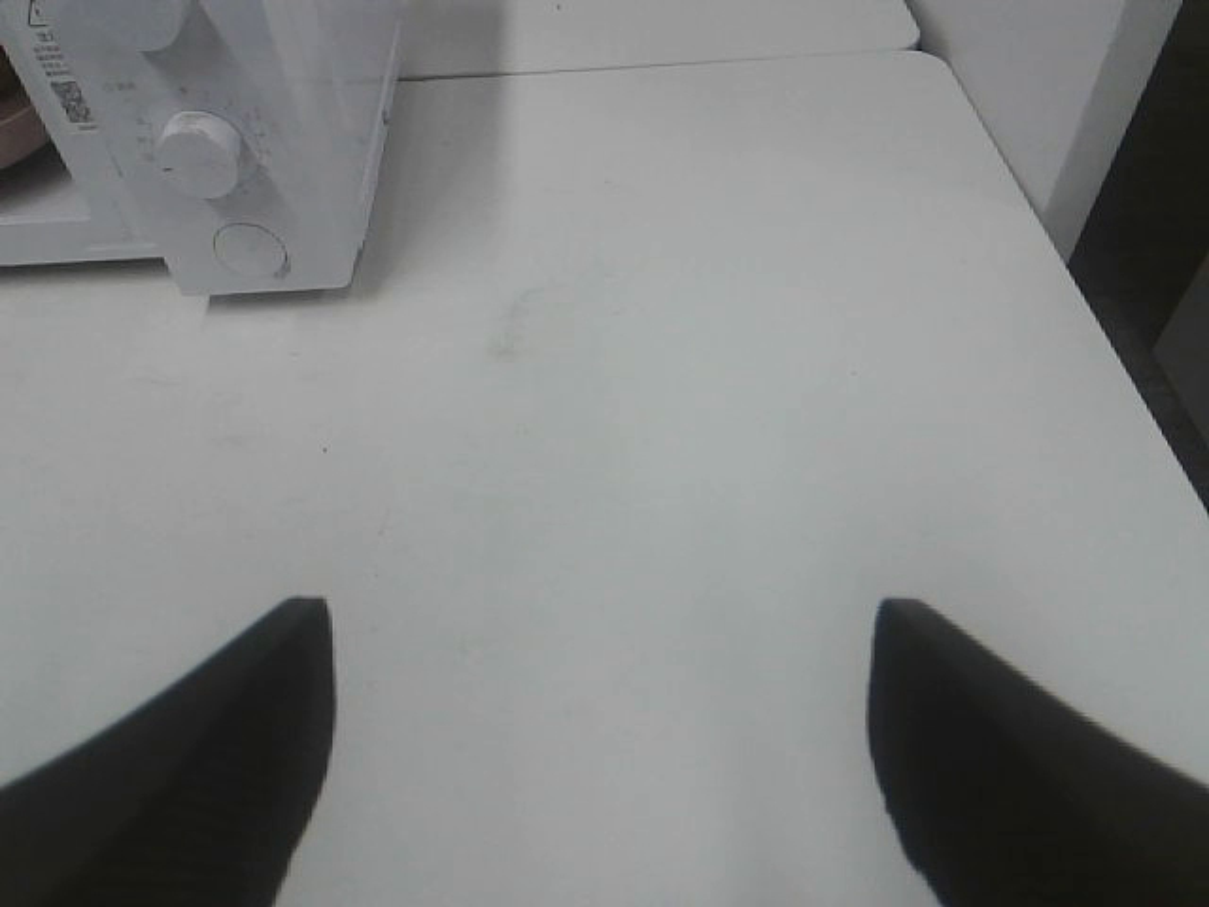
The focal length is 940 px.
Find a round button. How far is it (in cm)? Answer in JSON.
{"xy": [250, 250], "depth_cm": 49.7}
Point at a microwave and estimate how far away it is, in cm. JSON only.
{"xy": [212, 131], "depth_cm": 43.1}
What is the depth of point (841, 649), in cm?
38.0
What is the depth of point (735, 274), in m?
0.537
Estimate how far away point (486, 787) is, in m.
0.351
